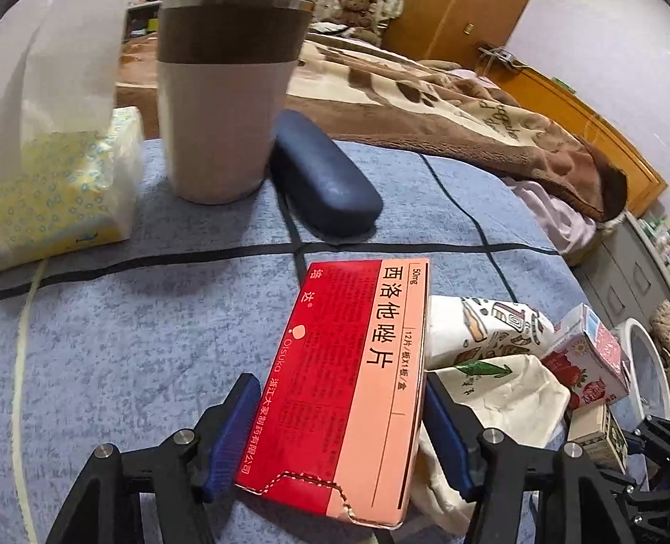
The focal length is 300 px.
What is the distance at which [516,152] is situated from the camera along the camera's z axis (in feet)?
1.604

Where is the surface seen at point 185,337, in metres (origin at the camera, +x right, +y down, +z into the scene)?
(-0.068, 0.028, 0.119)

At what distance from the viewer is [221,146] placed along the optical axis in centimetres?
14.6

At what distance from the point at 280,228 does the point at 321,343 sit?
8.6 centimetres

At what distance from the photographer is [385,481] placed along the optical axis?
69 millimetres

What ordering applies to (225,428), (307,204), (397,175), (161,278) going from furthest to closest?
1. (397,175)
2. (307,204)
3. (161,278)
4. (225,428)

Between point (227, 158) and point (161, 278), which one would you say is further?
point (227, 158)

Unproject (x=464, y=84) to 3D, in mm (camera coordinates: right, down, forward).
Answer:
(460, -699, 841)

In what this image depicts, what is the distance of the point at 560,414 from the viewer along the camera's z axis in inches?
3.71

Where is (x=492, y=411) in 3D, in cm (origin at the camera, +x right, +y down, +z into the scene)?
(7.6, 6.5, 11.5)

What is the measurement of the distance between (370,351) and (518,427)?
0.083 meters

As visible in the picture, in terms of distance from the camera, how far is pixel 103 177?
0.358ft

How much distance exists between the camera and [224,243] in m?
0.157

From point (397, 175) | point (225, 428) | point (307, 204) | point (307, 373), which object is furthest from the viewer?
point (397, 175)

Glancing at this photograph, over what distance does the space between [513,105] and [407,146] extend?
0.969 meters

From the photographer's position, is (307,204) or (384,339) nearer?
(384,339)

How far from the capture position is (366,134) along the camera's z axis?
39.4 cm

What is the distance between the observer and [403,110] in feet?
1.859

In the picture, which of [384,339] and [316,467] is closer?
[316,467]

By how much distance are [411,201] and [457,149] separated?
0.862ft

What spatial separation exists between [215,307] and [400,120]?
485 mm

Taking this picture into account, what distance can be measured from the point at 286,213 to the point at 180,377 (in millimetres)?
116

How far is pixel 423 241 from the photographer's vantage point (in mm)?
205
